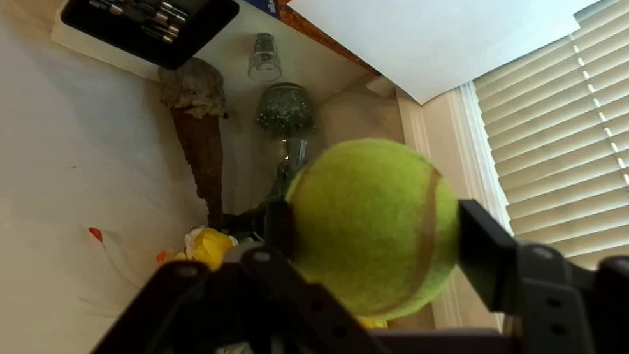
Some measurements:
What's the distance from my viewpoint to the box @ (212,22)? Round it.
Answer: 64 centimeters
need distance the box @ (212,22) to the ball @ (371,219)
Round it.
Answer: 57 centimeters
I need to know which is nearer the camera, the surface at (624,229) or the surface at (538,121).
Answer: the surface at (624,229)
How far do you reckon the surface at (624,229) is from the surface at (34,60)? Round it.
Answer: 78 centimeters
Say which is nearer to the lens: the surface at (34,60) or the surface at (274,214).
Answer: the surface at (274,214)
